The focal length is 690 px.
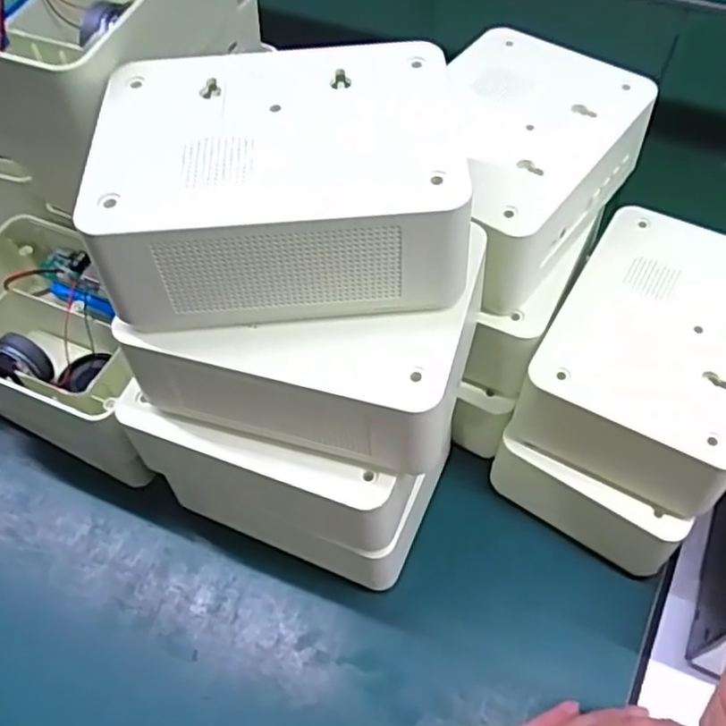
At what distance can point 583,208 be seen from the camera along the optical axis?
350 mm

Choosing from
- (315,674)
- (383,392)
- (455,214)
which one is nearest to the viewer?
(455,214)

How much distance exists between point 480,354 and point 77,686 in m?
0.277

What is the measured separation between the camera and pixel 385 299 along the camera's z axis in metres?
0.267

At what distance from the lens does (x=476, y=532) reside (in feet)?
1.318

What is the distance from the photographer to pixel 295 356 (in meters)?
0.278

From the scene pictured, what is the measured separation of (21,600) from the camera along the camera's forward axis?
386 mm

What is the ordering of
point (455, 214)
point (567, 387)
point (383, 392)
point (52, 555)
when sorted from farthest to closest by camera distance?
point (52, 555) > point (567, 387) > point (383, 392) > point (455, 214)

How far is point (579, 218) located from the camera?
0.352 m

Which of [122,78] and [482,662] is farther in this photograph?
[482,662]

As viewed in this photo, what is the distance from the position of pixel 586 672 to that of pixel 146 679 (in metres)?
0.232

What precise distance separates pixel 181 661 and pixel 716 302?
1.094ft

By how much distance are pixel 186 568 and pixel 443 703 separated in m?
0.158

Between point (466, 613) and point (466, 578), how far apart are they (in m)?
0.019

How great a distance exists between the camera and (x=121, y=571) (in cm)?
39.4

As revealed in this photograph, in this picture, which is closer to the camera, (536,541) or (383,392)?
(383,392)

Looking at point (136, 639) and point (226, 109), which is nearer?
point (226, 109)

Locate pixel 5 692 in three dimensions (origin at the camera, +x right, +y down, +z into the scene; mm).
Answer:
(-186, 172, 360)

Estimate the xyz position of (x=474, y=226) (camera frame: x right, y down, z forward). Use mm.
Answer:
(48, -59, 297)

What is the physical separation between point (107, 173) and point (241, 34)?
0.176 metres

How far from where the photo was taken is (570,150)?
334 millimetres

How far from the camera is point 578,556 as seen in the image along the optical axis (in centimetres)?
39.3

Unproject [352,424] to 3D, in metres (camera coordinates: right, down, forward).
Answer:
(-0.004, 0.024, 0.274)
